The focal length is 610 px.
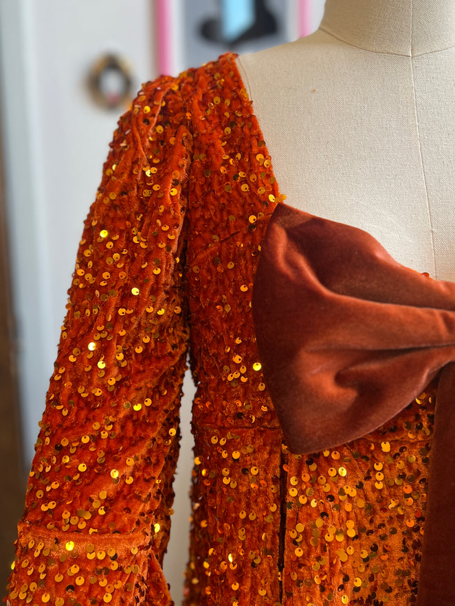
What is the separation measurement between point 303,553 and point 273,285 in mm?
219

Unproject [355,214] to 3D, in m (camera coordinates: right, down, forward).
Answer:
(0.11, -0.08, 0.52)

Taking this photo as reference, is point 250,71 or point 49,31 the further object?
point 49,31

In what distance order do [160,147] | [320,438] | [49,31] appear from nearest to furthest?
[320,438] < [160,147] < [49,31]

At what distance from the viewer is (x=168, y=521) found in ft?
1.87

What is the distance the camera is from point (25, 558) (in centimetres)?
49

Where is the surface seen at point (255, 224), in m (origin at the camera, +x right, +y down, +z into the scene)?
(0.02, -0.06, 0.50)

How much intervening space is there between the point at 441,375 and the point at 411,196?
158 millimetres

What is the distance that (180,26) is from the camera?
1.31 meters

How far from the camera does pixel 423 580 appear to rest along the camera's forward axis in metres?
0.47

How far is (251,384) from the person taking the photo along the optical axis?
0.51 metres

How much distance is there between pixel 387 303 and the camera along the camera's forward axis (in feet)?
1.52

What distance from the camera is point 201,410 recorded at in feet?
1.77

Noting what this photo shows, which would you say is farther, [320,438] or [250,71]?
[250,71]

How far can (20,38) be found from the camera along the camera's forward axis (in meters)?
1.18

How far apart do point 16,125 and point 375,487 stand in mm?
1015

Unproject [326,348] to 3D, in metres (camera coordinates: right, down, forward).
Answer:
(0.07, 0.03, 0.45)

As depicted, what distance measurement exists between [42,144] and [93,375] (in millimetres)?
885

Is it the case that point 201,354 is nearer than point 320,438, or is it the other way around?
point 320,438

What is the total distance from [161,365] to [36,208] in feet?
2.73

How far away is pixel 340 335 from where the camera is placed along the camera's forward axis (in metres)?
0.45

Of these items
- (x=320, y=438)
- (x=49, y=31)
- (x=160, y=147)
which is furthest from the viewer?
(x=49, y=31)

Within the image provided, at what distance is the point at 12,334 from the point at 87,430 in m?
0.80
